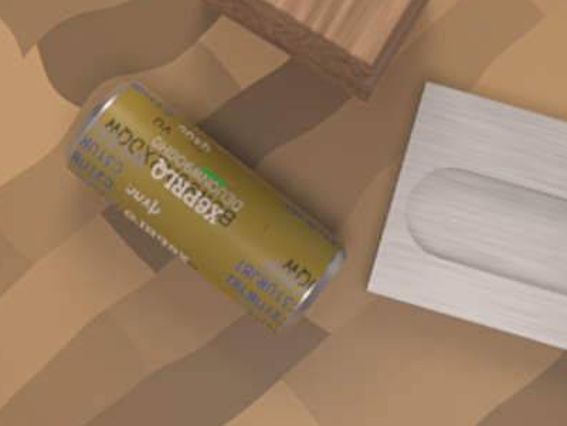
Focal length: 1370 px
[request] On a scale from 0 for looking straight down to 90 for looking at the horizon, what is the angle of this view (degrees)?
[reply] 3°
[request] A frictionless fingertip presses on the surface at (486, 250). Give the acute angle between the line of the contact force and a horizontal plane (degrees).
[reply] 90°
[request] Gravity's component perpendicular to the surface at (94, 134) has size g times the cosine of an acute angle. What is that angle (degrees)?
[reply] 9°
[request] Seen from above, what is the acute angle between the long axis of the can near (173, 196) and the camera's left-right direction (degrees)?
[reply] 38°
